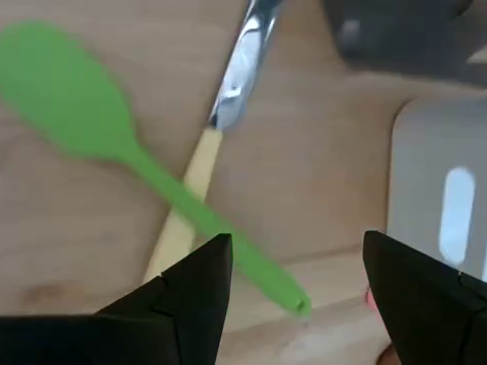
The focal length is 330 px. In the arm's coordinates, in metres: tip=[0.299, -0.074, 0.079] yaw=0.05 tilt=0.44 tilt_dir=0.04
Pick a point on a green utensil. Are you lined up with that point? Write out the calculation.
Green utensil: at (29, 65)
Going straight down, the gripper lands at: (217, 170)
Offset right in the image ≈ -0.078 m
Offset up in the image ≈ 0.057 m
Image right, in the arm's axes = (cos(yaw), sin(yaw)) = (cos(0.05), sin(0.05)) = (0.999, 0.050)
Image up, in the arm's axes = (-sin(yaw), cos(yaw)) = (-0.050, 0.999)
Move = offset right · image right + offset up · image up = -0.078 · (0.999, 0.050) + 0.057 · (-0.050, 0.999) = (-0.081, 0.053) m
New position = tip + move = (0.299, -0.074) + (-0.081, 0.053) = (0.218, -0.021) m
Distance to move = √((-0.081)² + 0.053²) = 0.097 m
Lined up (within 0.02 m)? 0.097 ≥ 0.02, so no
